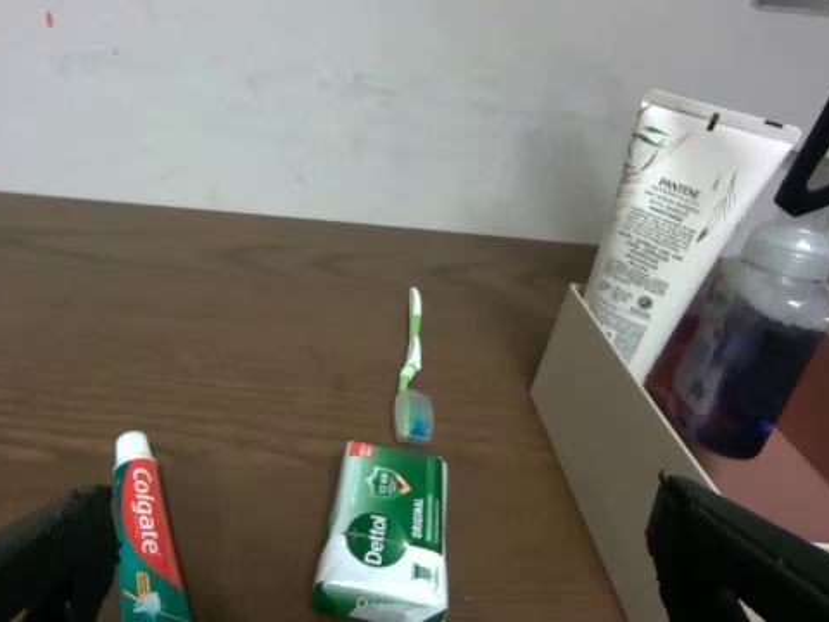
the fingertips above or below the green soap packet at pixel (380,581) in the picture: above
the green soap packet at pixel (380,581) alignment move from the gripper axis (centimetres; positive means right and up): (0.4, -13.4)
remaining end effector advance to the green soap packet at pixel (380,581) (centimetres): 9.2
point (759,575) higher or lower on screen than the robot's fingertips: lower
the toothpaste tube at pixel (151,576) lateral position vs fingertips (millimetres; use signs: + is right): -93
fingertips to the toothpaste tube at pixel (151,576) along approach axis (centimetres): 9.1
